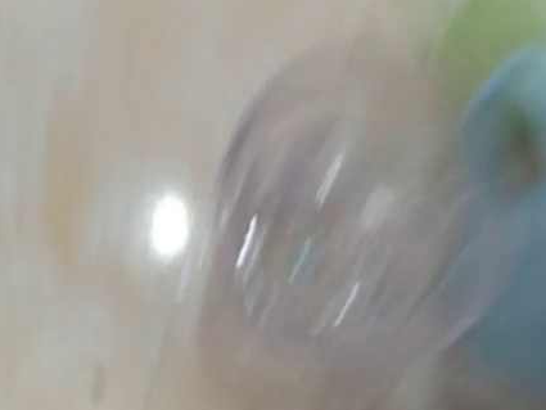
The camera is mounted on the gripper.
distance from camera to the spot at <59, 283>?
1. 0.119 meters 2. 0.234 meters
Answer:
2
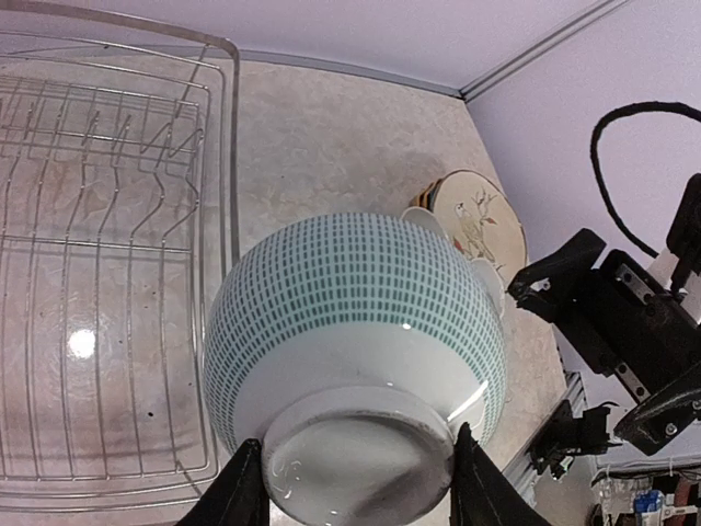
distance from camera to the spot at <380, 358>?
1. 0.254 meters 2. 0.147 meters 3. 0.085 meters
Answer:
3
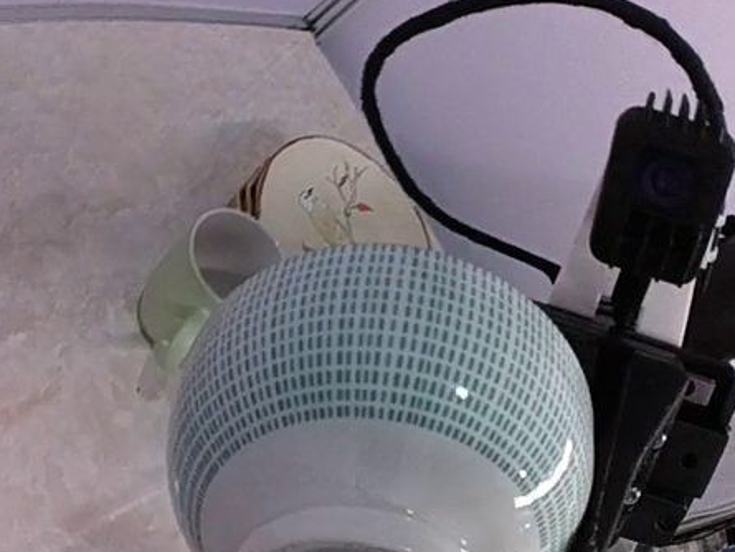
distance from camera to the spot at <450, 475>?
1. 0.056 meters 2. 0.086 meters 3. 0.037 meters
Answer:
2
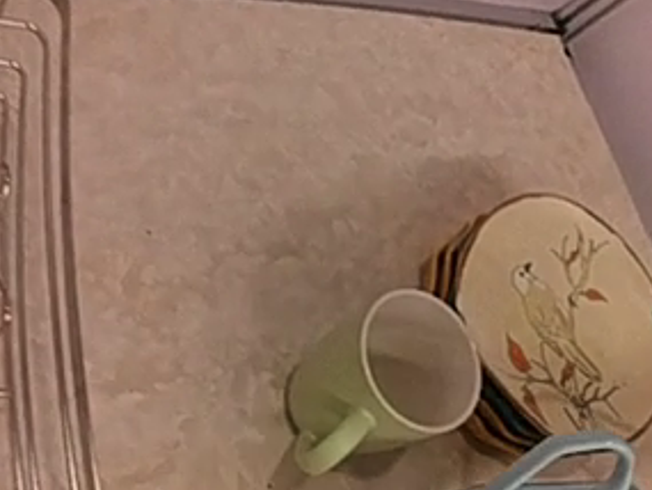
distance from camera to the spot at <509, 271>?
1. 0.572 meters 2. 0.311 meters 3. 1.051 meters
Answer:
1
